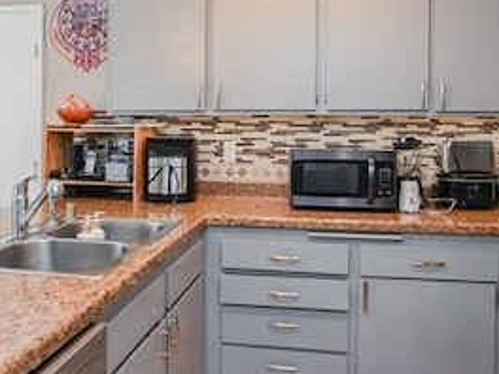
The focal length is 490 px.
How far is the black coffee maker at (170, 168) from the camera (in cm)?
266.6
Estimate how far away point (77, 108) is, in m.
2.758
